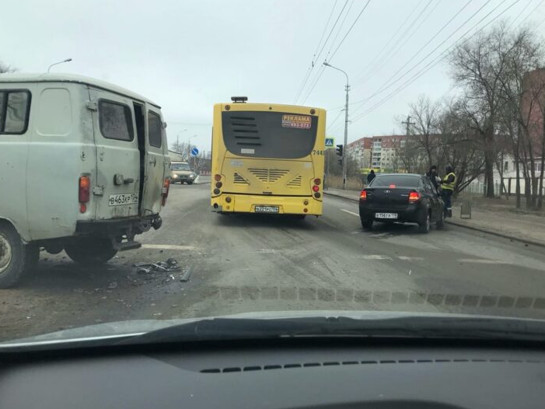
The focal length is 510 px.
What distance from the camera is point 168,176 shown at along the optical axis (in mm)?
8124

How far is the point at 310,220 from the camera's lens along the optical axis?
15.8 metres

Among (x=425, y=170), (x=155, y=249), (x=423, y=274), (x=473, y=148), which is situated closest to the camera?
(x=423, y=274)

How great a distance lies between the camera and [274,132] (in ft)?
42.7

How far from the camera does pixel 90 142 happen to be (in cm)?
591

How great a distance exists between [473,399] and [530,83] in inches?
1019

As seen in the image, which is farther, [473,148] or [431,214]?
[473,148]

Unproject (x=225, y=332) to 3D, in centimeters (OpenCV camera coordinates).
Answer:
(-22, 60, 239)

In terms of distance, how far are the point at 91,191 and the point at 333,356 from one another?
4.41 m

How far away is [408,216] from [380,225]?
192cm

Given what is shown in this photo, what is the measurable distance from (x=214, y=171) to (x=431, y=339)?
10.8 meters

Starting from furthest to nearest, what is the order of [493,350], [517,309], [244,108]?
[244,108] → [517,309] → [493,350]

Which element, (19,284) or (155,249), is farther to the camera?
(155,249)

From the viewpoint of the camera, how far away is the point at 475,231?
14467 mm

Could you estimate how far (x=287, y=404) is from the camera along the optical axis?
1.89 meters

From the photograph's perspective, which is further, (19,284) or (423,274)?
(423,274)

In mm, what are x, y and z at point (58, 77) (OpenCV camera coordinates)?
(-2460, -1463, 5841)

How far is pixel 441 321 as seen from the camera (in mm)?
2626

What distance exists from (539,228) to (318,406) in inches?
598

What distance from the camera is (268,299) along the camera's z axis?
5.82 meters

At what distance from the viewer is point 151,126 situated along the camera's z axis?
7.50 m

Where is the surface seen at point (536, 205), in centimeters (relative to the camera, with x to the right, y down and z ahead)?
(1333, 6, 2538)

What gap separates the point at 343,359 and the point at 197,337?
2.21ft
